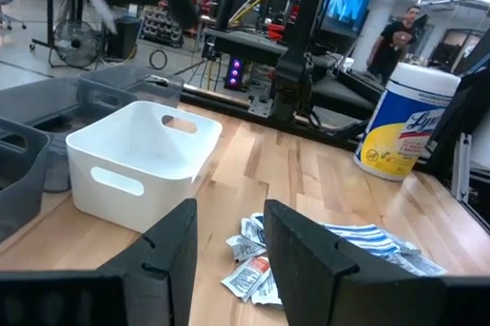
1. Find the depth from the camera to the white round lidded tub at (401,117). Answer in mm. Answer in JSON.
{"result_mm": 547}
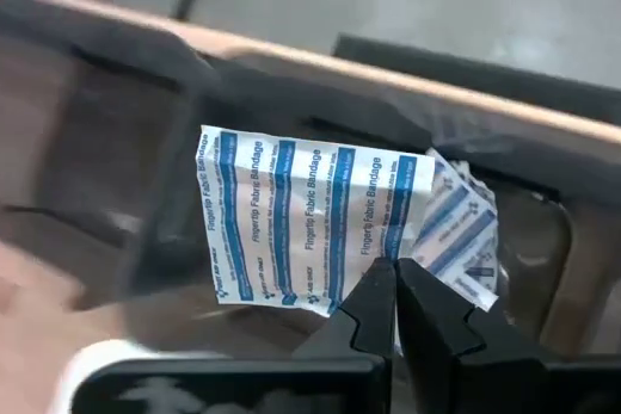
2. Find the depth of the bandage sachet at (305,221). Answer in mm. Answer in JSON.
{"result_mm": 109}
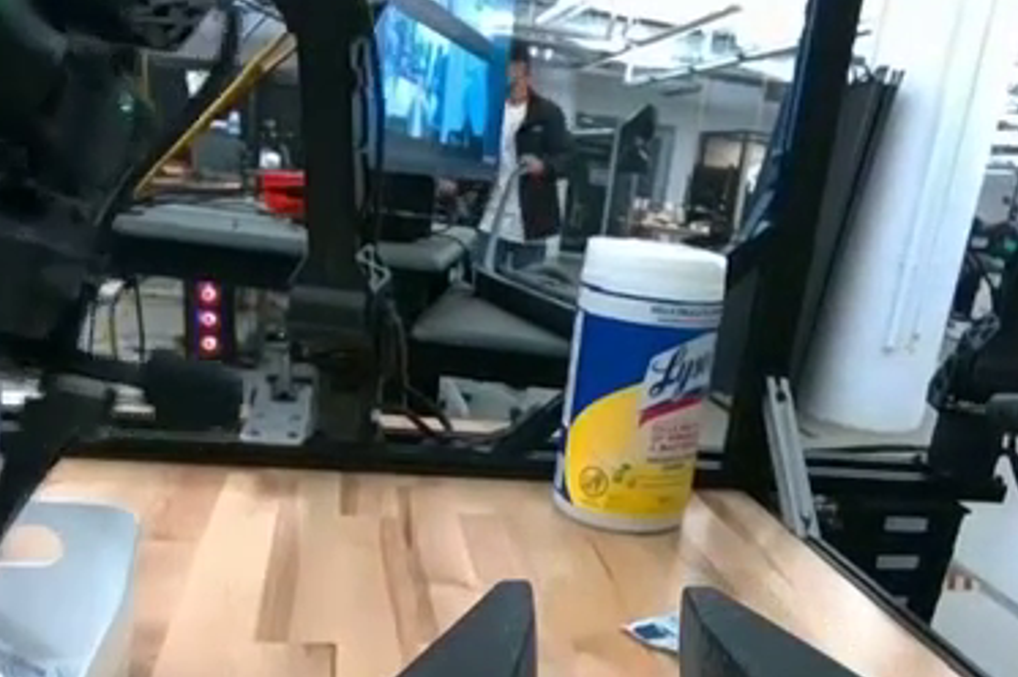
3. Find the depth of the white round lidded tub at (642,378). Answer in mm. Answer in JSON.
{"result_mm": 611}
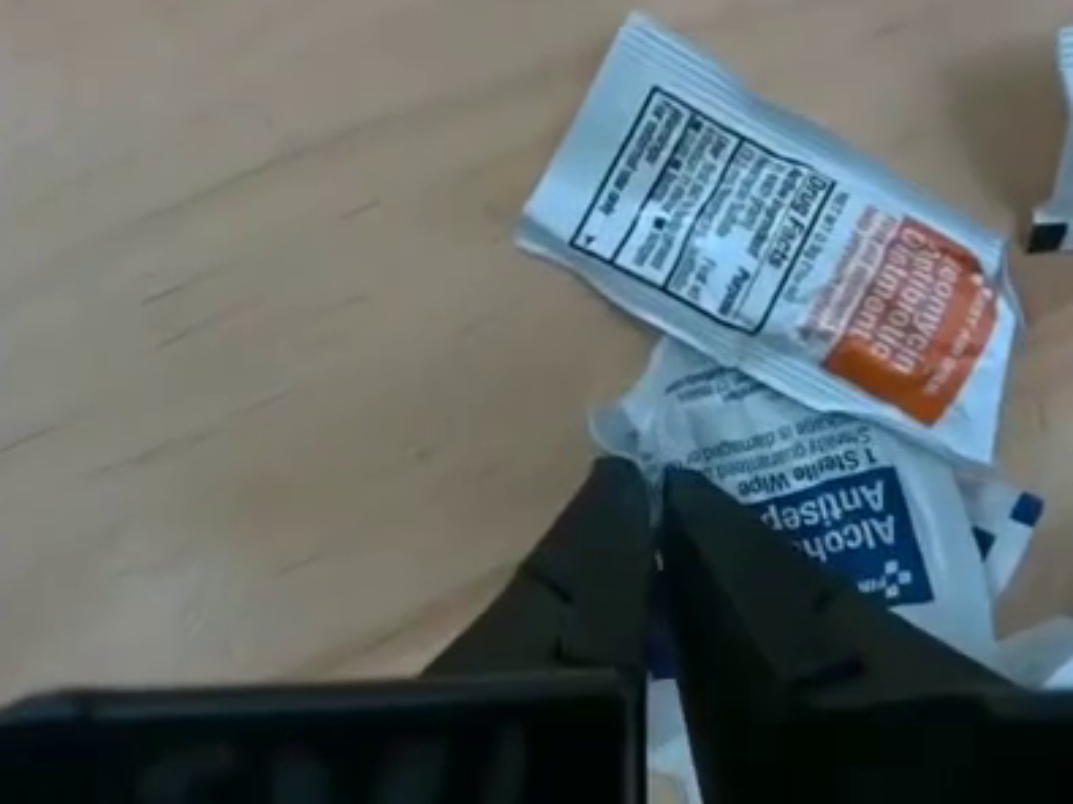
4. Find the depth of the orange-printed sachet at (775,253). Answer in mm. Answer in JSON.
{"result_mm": 102}
